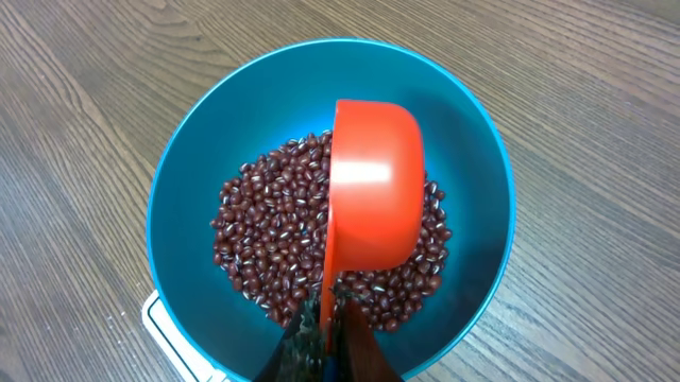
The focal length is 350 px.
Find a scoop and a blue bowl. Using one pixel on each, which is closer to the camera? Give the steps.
Scoop: pixel (376, 149), depth ≈ 10.3 cm
Blue bowl: pixel (270, 104), depth ≈ 20.6 cm
Comparison: 10.3 < 20.6
Closer: scoop
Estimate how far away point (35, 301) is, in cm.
27.1
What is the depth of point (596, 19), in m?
0.28
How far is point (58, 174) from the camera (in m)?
0.31
